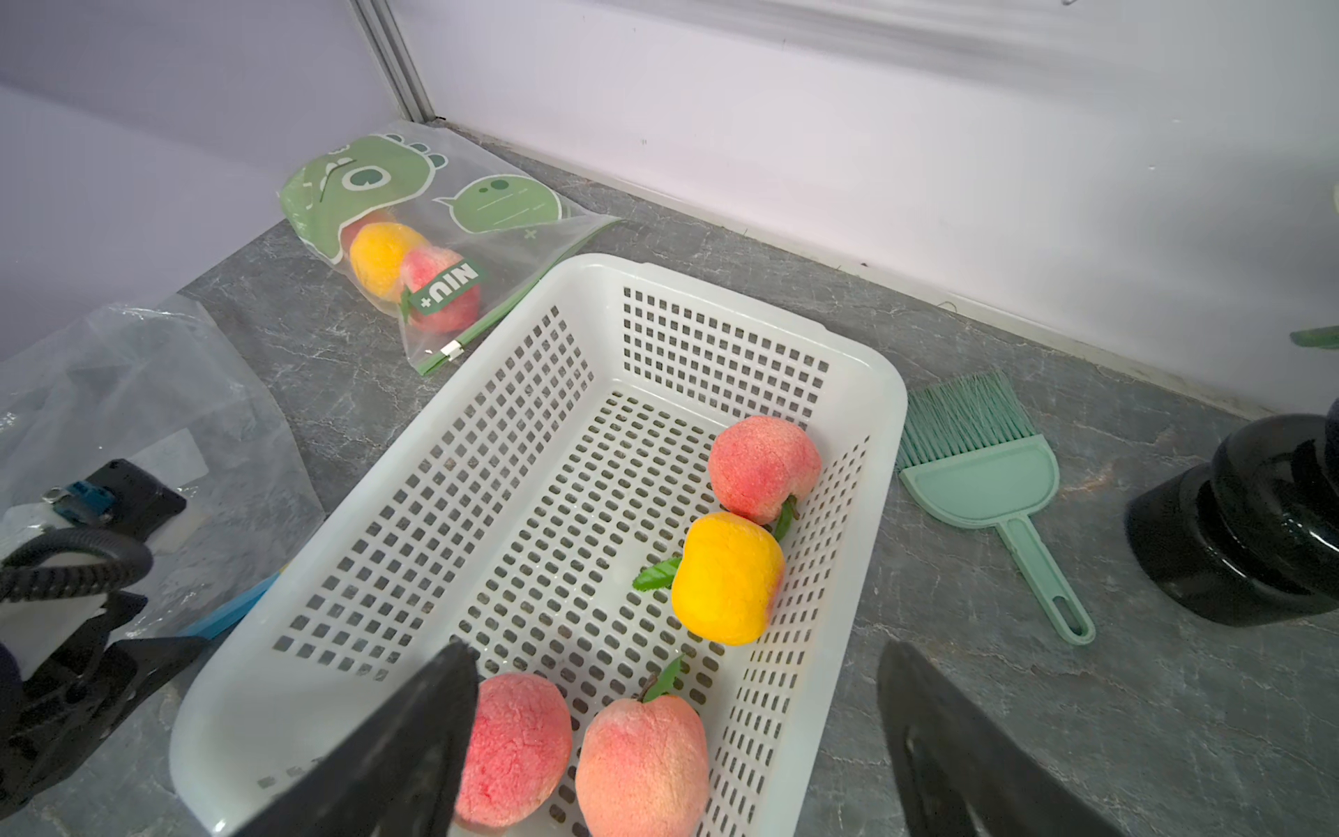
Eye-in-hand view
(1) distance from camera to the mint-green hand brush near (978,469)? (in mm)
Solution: Maybe 365 mm.
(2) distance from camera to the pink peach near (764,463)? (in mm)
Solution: Maybe 304 mm.
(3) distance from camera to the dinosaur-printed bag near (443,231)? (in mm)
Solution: Maybe 463 mm.
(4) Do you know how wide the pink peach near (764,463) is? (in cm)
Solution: Around 7.2 cm, I'd say.
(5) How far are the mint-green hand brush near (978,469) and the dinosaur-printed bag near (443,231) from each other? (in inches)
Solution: My estimate is 20.4 in.
